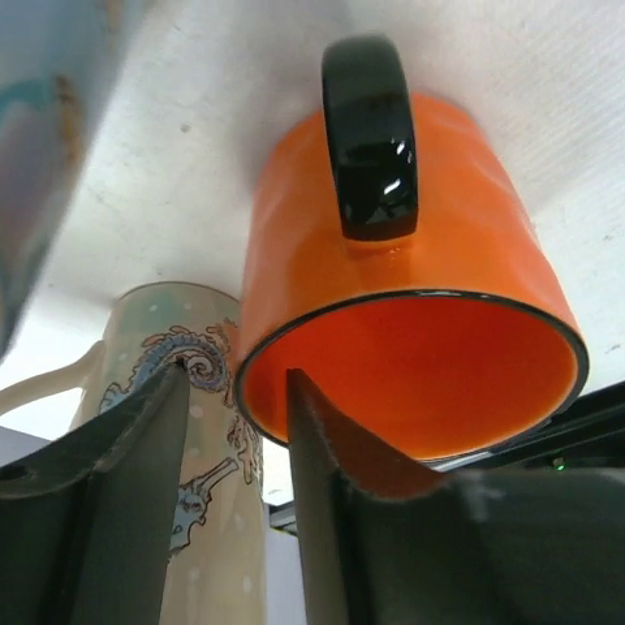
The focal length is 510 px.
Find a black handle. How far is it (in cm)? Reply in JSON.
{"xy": [371, 137], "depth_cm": 9.1}
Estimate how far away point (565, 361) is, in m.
0.12
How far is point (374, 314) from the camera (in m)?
0.18
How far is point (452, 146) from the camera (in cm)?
13.3
